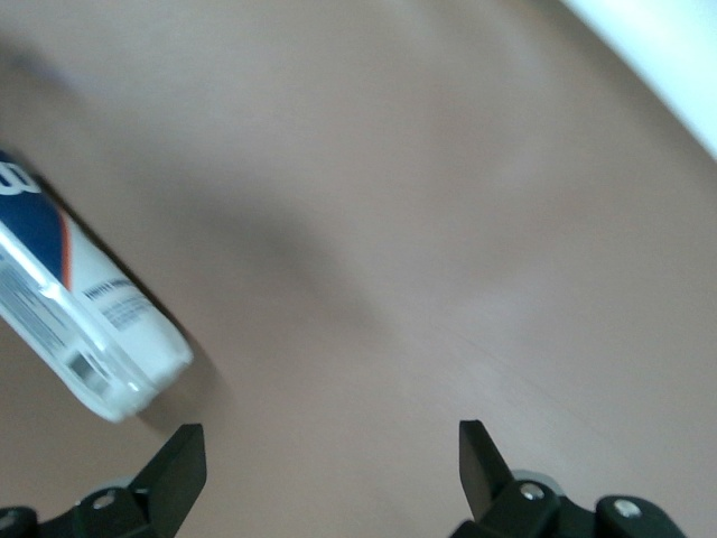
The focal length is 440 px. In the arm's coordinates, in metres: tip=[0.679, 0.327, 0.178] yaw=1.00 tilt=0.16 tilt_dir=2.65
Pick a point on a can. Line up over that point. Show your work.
Can: at (78, 319)
Going straight down, the gripper lands at: (348, 355)
Gap right in the picture: about -0.171 m
Gap up in the picture: about 0.035 m
Picture right, in the arm's axes = (cos(yaw), sin(yaw)) = (cos(1.00), sin(1.00)) = (0.540, 0.841)
Picture up, in the arm's axes = (-sin(yaw), cos(yaw)) = (-0.841, 0.540)
Move = gap right * picture right + gap up * picture up = -0.171 * (0.540, 0.841) + 0.035 * (-0.841, 0.540) = (-0.122, -0.125) m
Target = tip + move = (0.679, 0.327) + (-0.122, -0.125) = (0.557, 0.202) m
Length of the move = sqrt((-0.122)^2 + (-0.125)^2) = 0.175 m
Lined up to begin with (within 0.02 m)? 0.175 >= 0.02, so no
